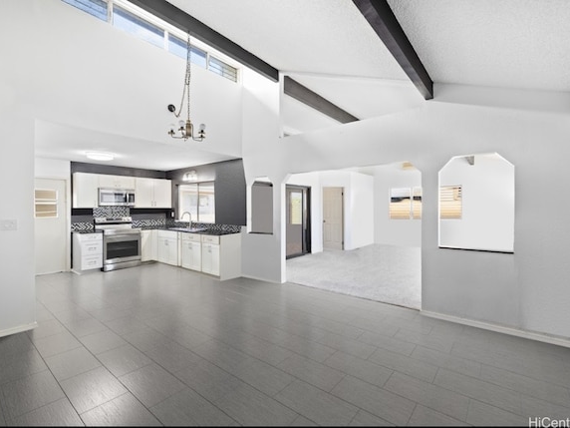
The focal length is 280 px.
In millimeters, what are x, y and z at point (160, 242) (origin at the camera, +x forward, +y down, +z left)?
(6631, 672, 2871)

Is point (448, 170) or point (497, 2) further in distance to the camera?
point (448, 170)

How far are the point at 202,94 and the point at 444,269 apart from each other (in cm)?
450

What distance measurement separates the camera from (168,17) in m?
3.35

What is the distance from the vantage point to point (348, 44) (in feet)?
10.1

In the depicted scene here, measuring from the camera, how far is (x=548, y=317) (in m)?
2.73

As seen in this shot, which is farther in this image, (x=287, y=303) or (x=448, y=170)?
(x=448, y=170)

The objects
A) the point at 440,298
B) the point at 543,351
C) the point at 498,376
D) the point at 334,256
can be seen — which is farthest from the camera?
the point at 334,256

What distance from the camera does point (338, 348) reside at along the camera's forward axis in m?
2.63

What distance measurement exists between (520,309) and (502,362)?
32.1 inches

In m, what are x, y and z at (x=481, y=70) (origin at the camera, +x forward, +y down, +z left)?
(2.69, -1.39, -1.91)

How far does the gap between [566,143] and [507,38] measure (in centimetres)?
128

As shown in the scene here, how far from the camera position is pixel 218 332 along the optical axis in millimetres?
3005

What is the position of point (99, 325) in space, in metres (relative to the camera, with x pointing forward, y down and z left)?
(3.18, 1.24, 2.05)

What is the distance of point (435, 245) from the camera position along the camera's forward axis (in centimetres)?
338

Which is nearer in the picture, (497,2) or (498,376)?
(497,2)

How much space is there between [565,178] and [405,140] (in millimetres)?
1581

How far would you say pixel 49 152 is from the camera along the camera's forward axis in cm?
498

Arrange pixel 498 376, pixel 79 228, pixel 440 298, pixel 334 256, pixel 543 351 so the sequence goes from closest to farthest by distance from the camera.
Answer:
1. pixel 498 376
2. pixel 543 351
3. pixel 440 298
4. pixel 79 228
5. pixel 334 256

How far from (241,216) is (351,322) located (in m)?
3.04

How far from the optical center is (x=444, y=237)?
26.7 ft

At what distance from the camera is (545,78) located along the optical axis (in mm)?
2490

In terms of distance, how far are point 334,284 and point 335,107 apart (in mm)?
3804
